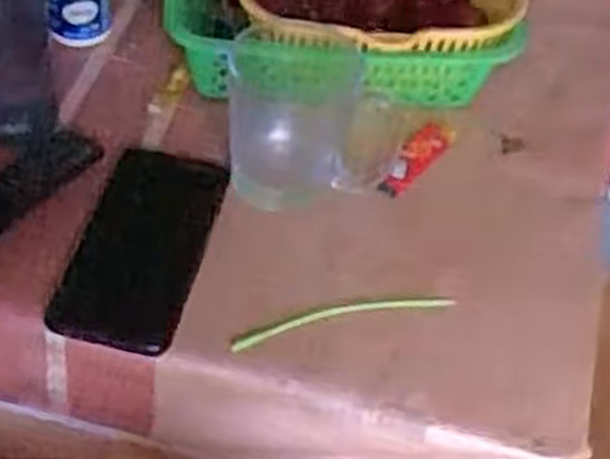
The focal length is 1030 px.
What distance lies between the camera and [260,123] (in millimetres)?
687

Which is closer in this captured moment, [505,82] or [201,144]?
[201,144]

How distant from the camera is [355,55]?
27.17 inches

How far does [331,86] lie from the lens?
69.4cm

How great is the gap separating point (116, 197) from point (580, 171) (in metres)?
0.315

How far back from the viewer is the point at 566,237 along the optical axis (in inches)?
27.15

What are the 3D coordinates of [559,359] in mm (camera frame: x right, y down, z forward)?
(148, 77, 623)

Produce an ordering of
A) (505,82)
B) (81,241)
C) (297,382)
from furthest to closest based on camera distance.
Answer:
(505,82) → (81,241) → (297,382)

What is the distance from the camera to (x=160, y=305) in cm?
61.0

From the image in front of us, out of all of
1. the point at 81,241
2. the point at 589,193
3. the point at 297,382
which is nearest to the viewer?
the point at 297,382

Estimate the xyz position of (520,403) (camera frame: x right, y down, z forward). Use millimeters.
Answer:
(120, 98, 592)

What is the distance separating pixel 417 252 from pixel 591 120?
0.186 m

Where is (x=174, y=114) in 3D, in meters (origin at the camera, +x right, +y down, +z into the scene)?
(-0.092, -0.081, 0.724)

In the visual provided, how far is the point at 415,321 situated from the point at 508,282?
72 mm

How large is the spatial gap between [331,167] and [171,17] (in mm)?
147

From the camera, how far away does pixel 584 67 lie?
2.650ft

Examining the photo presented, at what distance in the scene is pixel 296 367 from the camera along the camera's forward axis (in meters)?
0.590

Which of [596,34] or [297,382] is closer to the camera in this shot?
[297,382]

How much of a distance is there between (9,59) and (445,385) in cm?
37.4

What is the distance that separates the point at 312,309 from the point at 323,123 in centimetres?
13.7

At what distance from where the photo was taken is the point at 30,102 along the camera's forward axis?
2.331 feet

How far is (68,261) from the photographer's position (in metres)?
0.630
